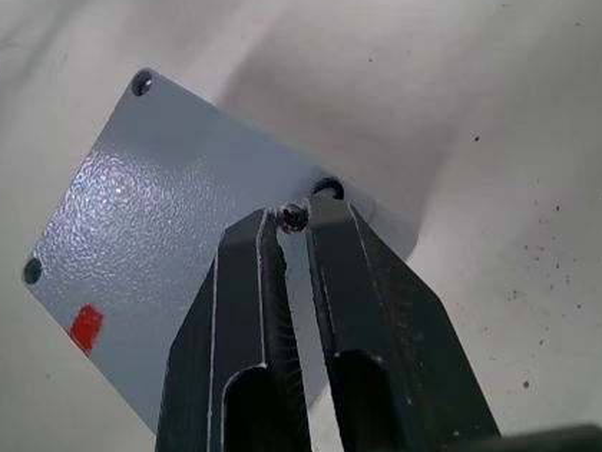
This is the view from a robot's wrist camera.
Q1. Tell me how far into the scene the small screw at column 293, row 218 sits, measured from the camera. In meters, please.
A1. ~0.125 m

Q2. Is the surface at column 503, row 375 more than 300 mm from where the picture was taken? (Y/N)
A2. N

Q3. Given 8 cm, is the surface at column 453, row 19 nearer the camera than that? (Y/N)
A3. N

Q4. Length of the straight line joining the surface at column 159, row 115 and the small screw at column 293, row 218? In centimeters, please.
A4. ~5.1 cm

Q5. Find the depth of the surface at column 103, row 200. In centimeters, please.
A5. ~14.4 cm

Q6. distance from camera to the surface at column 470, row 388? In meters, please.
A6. ~0.065 m

